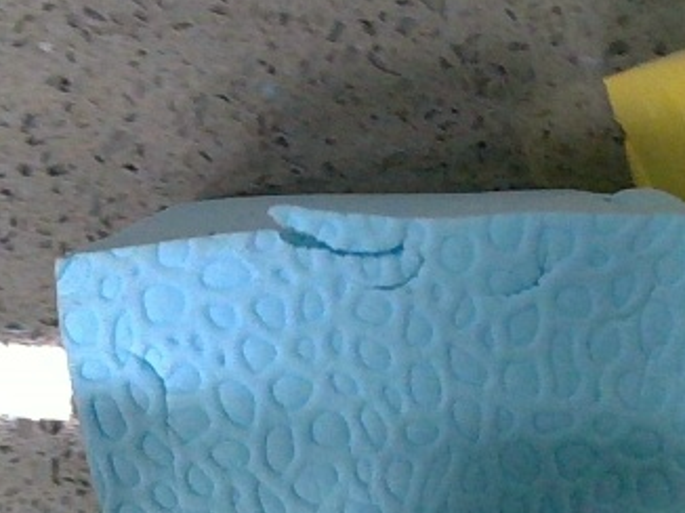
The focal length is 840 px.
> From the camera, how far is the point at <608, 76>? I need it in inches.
It's 4.9 in away.
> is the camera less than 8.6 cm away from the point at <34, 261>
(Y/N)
N
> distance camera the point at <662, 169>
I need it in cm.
Looks like 11.3 cm.
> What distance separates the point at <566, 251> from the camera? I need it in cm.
I'd say 6.8 cm.
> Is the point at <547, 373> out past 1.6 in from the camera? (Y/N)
Y
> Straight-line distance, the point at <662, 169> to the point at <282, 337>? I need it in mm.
My estimate is 67 mm.
